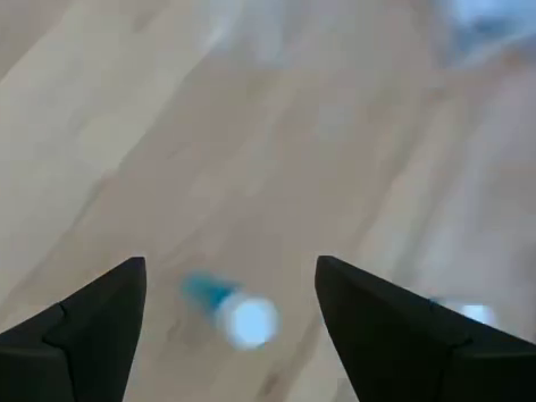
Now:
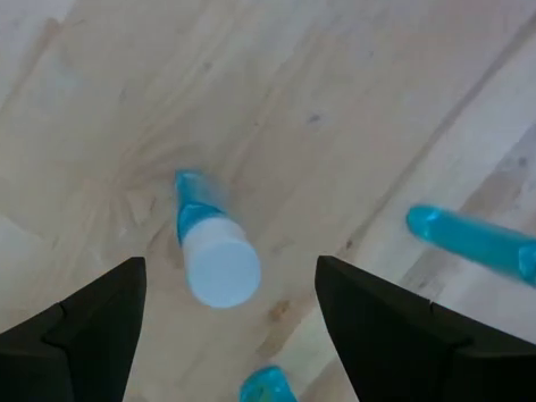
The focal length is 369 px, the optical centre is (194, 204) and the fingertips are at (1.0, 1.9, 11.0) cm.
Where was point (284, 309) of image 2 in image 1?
[275, 380]
